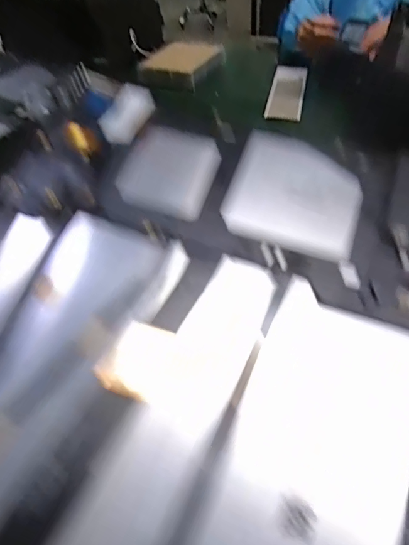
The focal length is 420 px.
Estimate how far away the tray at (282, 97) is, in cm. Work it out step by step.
Edge pixels: (290, 66), (281, 120)
True size ≈ 14.3 cm
Size in the image = √((290 - 281)² + (120 - 66)²) = 55 px
Distance from the camera = focal length · true size / size in the image = 420 · 14.3 / 55 = 109.2 cm
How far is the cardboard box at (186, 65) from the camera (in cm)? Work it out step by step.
Edge pixels: (141, 61), (216, 67)
True size ≈ 20.8 cm
Size in the image = √((216 - 141)² + (67 - 61)²) = 75 px
Distance from the camera = focal length · true size / size in the image = 420 · 20.8 / 75 = 116.5 cm
